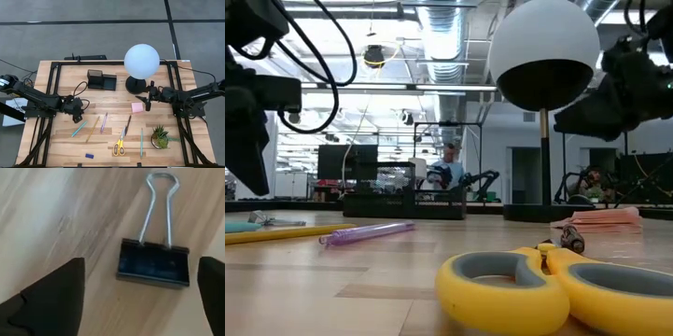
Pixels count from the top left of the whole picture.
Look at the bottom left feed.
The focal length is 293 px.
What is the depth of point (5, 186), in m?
0.15
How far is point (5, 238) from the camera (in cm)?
14.4
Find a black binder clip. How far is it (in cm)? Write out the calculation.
Position in the image: (154, 262)
Opposite edges: (152, 284), (169, 173)
Span in pixels = √((169 − 152)² + (284 − 173)²) = 112 px
Physical span ≈ 5.6 cm
Distance from the camera = focal length × physical span / span in pixels = 293 × 5.6 / 112 = 14.7 cm
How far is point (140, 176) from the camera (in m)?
0.15
